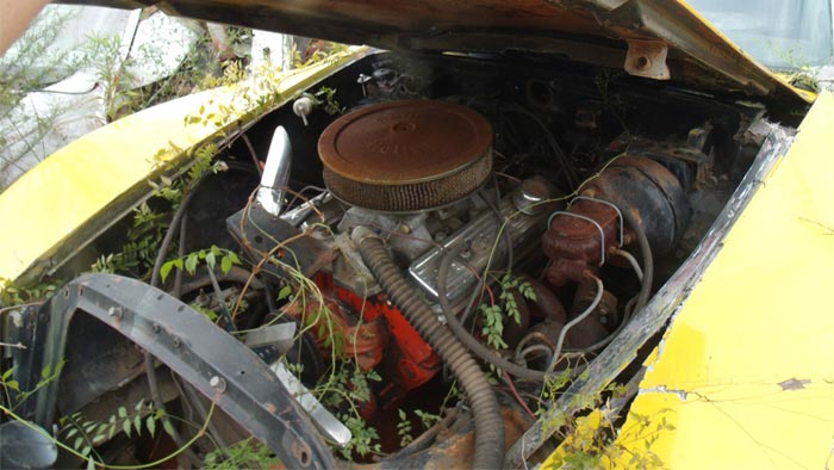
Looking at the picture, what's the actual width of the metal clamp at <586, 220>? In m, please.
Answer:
I'd estimate 0.089 metres.
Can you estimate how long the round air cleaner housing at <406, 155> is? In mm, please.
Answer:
349 millimetres.
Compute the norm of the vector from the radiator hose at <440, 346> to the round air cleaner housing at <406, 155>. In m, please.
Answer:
Straight line: 0.402 metres.
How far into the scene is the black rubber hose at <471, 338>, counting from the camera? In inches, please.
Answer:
Maybe 54.6 inches.
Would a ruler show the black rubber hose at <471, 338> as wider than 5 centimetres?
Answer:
No
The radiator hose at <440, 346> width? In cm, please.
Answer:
I'd say 4.5 centimetres.
